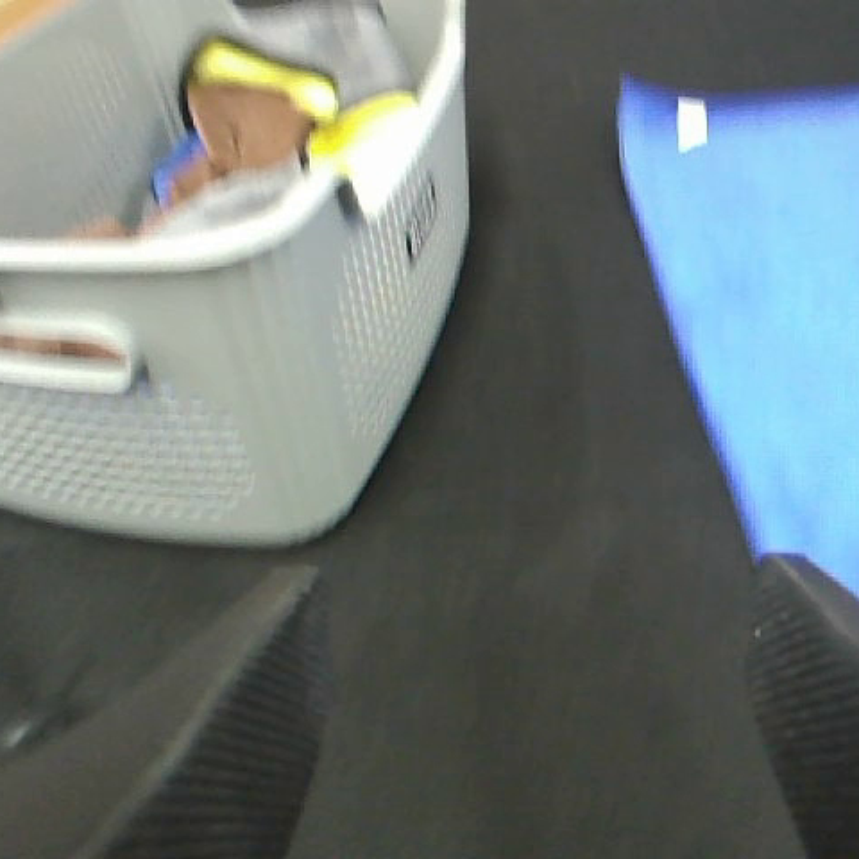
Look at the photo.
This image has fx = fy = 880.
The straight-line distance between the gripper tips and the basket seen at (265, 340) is 265mm.
